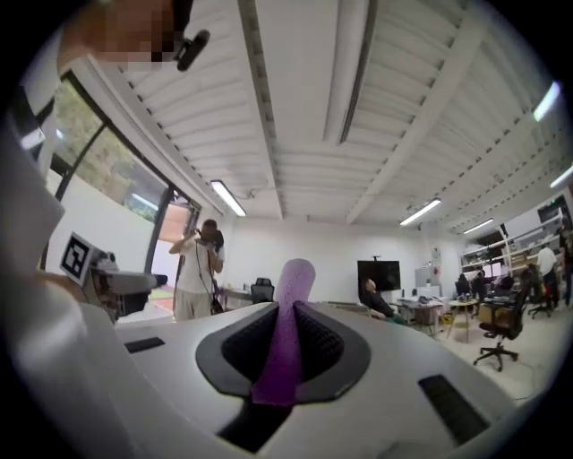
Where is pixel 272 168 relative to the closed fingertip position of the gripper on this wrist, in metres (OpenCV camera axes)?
(-0.241, -0.979, 1.798)

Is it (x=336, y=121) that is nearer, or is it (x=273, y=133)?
(x=336, y=121)

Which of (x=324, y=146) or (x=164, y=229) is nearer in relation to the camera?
(x=324, y=146)

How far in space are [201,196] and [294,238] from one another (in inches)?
95.13

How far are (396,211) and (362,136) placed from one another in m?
2.36

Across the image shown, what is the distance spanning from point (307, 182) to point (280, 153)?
783 millimetres

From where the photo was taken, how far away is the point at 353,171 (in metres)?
2.00

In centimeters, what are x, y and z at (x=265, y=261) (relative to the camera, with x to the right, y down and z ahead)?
(-60.0, 77.1, 333.5)

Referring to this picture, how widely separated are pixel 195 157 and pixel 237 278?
9.332 ft

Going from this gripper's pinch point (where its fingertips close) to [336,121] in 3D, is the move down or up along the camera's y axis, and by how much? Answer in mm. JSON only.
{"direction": "up", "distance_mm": 1062}

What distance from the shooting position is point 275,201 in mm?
2761

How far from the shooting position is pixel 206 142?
1569 millimetres

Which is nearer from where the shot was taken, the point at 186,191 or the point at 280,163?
the point at 280,163

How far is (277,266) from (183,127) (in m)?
3.25

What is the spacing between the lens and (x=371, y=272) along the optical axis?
2.63 meters

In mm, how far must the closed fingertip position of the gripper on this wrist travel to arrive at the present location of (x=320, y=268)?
3314

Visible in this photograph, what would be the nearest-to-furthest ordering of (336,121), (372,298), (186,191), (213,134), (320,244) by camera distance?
(336,121) → (213,134) → (372,298) → (186,191) → (320,244)

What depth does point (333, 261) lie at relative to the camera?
10.640 feet

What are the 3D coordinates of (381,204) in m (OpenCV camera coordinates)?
(2.106, -0.592, 2.689)

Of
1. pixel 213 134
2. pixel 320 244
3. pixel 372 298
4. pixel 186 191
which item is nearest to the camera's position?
pixel 213 134

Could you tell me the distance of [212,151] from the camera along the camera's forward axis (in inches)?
68.58

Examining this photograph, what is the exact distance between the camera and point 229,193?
2.10 meters

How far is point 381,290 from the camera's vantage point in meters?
2.52

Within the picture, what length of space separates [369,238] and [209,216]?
429.3cm

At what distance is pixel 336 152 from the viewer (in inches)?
67.12

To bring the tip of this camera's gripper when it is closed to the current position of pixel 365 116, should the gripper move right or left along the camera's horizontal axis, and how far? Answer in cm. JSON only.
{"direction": "right", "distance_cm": 86.6}

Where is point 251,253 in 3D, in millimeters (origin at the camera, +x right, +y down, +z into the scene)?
(-994, 585, 3422)
